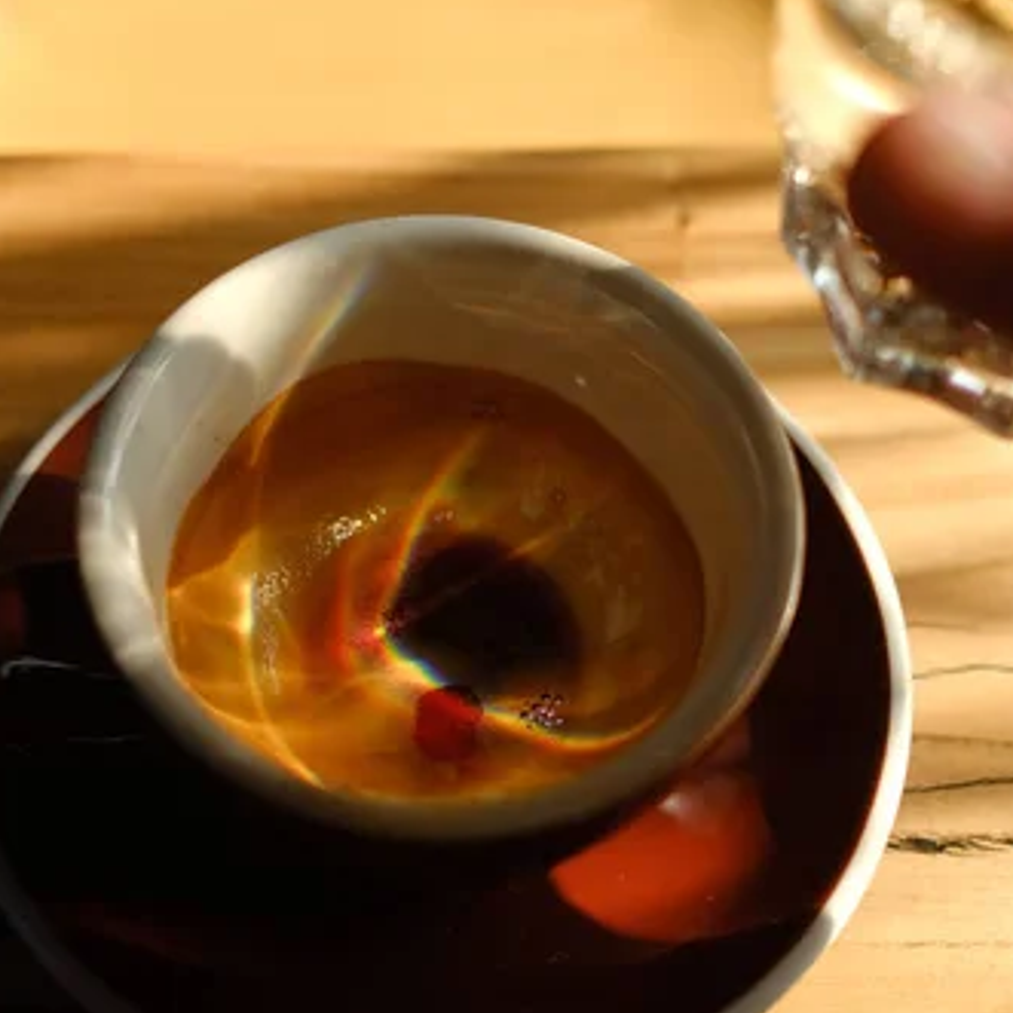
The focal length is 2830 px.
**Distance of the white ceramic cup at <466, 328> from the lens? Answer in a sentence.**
From the look of it, the white ceramic cup at <466, 328> is 0.411 meters from the camera.

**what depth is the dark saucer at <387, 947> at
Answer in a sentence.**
The image puts the dark saucer at <387, 947> at a depth of 0.382 meters.

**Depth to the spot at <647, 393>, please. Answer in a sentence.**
The camera is separated from the spot at <647, 393> by 0.400 meters.

